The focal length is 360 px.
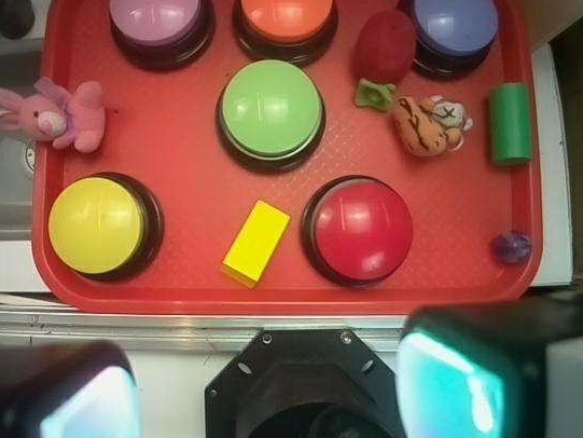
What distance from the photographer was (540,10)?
0.938 feet

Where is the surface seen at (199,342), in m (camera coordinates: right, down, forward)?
(-0.074, 0.100, 0.279)

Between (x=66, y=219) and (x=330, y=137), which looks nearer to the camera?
(x=66, y=219)

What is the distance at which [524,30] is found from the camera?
11.93 inches

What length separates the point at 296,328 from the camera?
0.279 m

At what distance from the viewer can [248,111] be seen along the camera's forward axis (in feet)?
0.866

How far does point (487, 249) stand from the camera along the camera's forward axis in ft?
0.987

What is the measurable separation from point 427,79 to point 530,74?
89 mm

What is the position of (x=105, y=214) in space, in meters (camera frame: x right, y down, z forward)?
(-0.136, -0.004, 0.252)

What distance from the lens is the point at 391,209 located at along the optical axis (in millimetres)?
266

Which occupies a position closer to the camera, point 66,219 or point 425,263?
point 66,219

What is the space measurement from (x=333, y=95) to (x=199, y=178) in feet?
0.428

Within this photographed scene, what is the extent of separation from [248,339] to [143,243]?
0.366 feet

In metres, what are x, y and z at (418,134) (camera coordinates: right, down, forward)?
(0.097, -0.064, 0.274)

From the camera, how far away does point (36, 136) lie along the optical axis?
0.257m

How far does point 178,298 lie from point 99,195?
0.320ft

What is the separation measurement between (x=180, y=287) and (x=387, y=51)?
9.54 inches

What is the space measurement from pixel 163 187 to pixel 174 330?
0.117 m

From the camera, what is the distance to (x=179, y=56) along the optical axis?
28.7 centimetres

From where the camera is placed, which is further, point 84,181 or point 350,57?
point 350,57

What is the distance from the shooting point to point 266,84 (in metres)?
0.265
